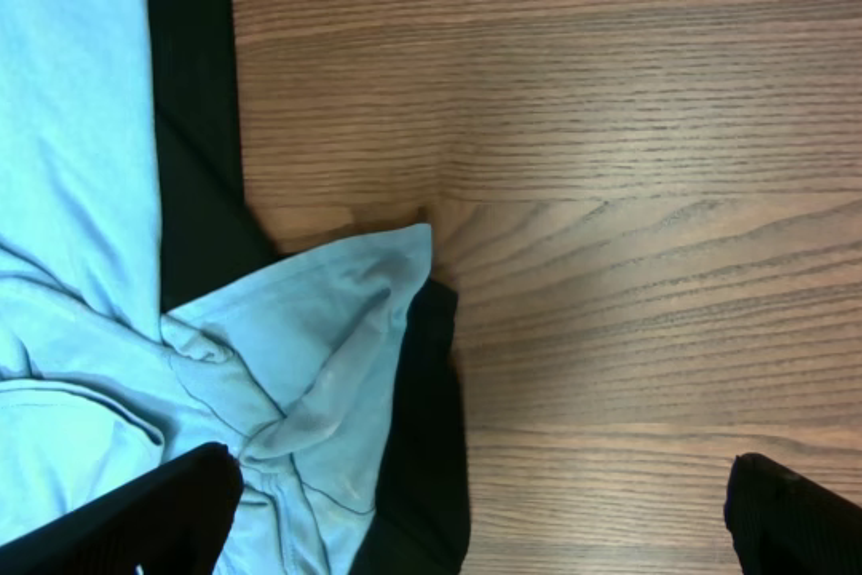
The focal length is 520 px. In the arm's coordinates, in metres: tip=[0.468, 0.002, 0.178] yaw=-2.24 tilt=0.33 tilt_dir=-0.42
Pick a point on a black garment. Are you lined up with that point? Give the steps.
Black garment: at (217, 246)
Going straight down, the gripper lands at: (511, 306)
Offset right in the picture ≈ -0.152 m
Offset up in the picture ≈ 0.029 m
Picture right, in the arm's axes = (cos(yaw), sin(yaw)) = (cos(-2.24), sin(-2.24)) = (-0.620, -0.784)
Picture up, in the arm's axes = (-sin(yaw), cos(yaw)) = (0.784, -0.620)
Move = offset right × picture right + offset up × picture up = -0.152 × (-0.620, -0.784) + 0.029 × (0.784, -0.620) = (0.117, 0.101) m
Goal = tip + move = (0.468, 0.002) + (0.117, 0.101) = (0.585, 0.103) m
Distance to move = √(0.117² + 0.101²) = 0.155 m
Lined up (within 0.02 m)? 0.155 ≥ 0.02, so no
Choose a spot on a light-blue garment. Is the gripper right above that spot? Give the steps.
Light-blue garment: at (115, 384)
Going straight down, the gripper lands at: (511, 306)
Offset right in the picture ≈ -0.215 m
Offset up in the picture ≈ -0.046 m
Picture right, in the arm's axes = (cos(yaw), sin(yaw)) = (cos(-2.24), sin(-2.24)) = (-0.620, -0.784)
Picture up, in the arm's axes = (-sin(yaw), cos(yaw)) = (0.784, -0.620)
Move = offset right × picture right + offset up × picture up = -0.215 × (-0.620, -0.784) + (-0.046) × (0.784, -0.620) = (0.097, 0.197) m
Goal = tip + move = (0.468, 0.002) + (0.097, 0.197) = (0.565, 0.199) m
Distance to move = √(0.097² + 0.197²) = 0.220 m
Lined up (within 0.02 m)? 0.220 ≥ 0.02, so no
